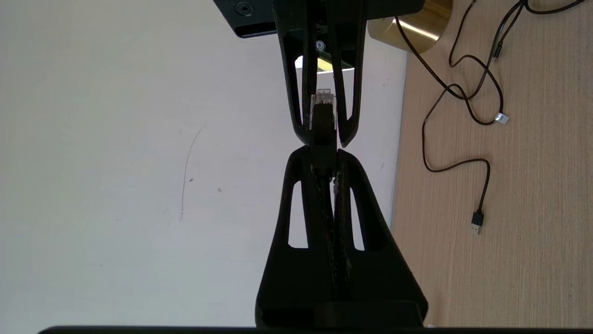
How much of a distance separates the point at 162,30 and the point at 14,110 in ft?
0.77

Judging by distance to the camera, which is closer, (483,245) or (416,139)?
(483,245)

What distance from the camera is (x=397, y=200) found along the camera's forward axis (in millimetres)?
558

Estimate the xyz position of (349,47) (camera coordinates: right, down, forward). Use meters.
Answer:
(0.026, -0.060, 0.147)

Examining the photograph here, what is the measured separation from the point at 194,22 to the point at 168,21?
40 mm

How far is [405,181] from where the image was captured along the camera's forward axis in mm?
549

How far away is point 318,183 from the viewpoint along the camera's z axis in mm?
109

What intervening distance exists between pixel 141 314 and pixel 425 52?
0.65 meters

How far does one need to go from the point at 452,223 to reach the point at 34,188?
1.920 ft

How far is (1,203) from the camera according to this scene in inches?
15.45

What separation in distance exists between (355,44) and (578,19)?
35.8 centimetres

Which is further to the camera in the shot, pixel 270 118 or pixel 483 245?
pixel 270 118

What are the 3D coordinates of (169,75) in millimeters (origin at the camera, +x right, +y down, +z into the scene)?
(-202, -150, 474)

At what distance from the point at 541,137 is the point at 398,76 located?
0.32 meters

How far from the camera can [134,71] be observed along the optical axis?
0.46 m

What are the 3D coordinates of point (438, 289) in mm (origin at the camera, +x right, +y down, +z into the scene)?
(203, 172, 430)

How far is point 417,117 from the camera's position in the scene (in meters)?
0.56

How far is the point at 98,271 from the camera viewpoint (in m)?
0.42

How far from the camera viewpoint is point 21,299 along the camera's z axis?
38.7 centimetres

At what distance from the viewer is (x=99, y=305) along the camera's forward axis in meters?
0.41
